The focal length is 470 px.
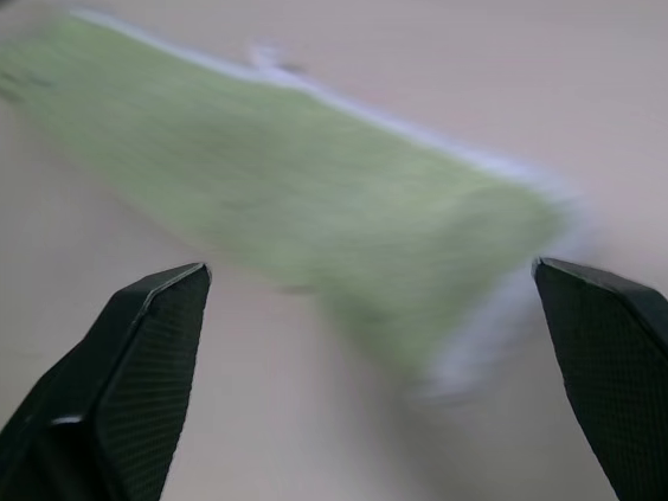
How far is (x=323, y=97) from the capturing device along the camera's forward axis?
0.266 meters

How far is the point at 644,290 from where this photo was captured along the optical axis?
7.3 cm

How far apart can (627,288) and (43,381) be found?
8.6 centimetres

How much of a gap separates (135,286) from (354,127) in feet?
0.613

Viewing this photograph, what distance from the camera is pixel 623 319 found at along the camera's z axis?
7.1 cm

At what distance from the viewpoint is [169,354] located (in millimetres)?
77

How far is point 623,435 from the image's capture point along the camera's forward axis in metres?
0.071

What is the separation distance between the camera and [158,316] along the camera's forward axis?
0.236 feet

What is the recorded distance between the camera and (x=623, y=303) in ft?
0.235

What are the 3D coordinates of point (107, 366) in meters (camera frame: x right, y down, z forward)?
(-0.029, 0.015, 0.060)

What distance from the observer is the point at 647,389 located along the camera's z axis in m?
0.066

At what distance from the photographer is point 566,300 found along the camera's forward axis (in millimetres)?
88

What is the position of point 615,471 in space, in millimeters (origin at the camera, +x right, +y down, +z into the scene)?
(44, 35, 73)

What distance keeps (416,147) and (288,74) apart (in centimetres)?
11.0

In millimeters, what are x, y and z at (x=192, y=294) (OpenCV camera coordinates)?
(-27, 8, 90)
